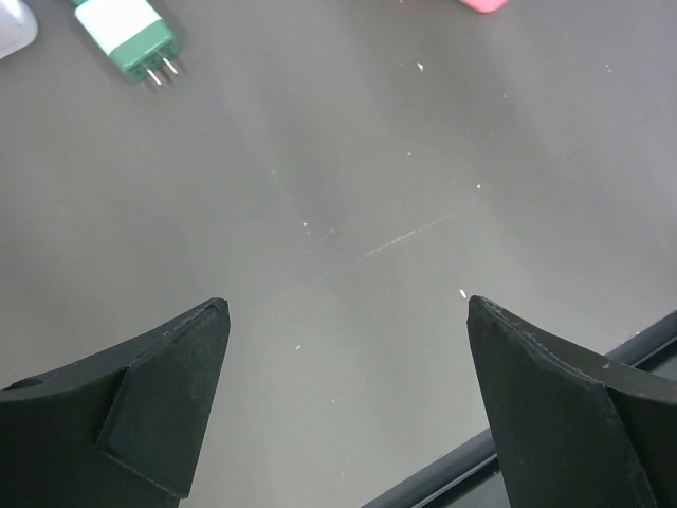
Operator: I need the actual distance from pixel column 495, row 171 to pixel column 493, row 77, not the on-screen one. [inches] A rough figure will do. Return JSON.
Robot: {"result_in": 3}
Operator: Please report the distance between the lens and pixel column 201, row 40. [inches] A rough figure will do. Return JSON.
Robot: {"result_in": 11}
Operator: From where the camera is, is pixel column 493, row 77 the more distant one compared to pixel column 175, row 276? Return JSON.
Robot: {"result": true}
Operator: I'm checking: pixel column 504, row 234 further than 20 inches from the camera? Return JSON.
Robot: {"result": false}
